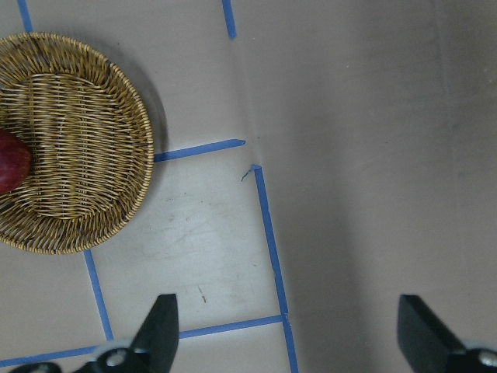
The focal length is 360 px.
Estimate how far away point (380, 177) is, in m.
0.45
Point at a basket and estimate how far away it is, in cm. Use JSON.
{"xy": [70, 102], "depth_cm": 43.4}
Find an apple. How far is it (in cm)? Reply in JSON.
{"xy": [14, 151], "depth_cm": 40.0}
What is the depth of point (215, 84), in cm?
43.5
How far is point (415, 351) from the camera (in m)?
0.13
